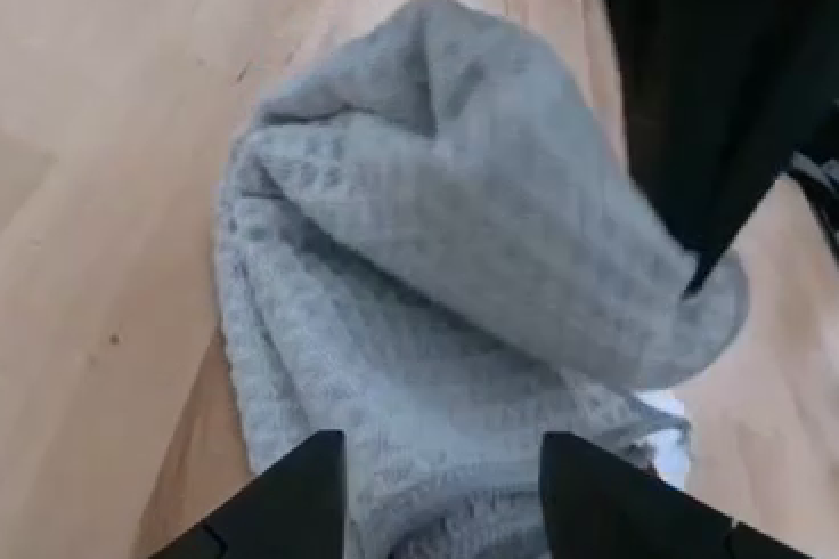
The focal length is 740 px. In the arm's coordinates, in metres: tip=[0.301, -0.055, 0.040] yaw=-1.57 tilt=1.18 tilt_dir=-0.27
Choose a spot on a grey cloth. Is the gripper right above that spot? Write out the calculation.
Grey cloth: at (452, 265)
Spot straight below the gripper: (366, 535)
Gap right in the picture ≈ 0.002 m
Gap up in the picture ≈ 0.043 m
Picture right, in the arm's axes = (cos(yaw), sin(yaw)) = (cos(-1.57), sin(-1.57)) = (0.001, -1.000)
Picture up, in the arm's axes = (-sin(yaw), cos(yaw)) = (1.000, 0.001)
Move = gap right × picture right + gap up × picture up = 0.002 × (0.001, -1.000) + 0.043 × (1.000, 0.001) = (0.043, -0.002) m
Target = tip + move = (0.301, -0.055) + (0.043, -0.002) = (0.344, -0.057) m
Length of the move = √(0.043² + (-0.002)²) = 0.043 m
Lined up (within 0.02 m)? 0.043 ≥ 0.02, so no
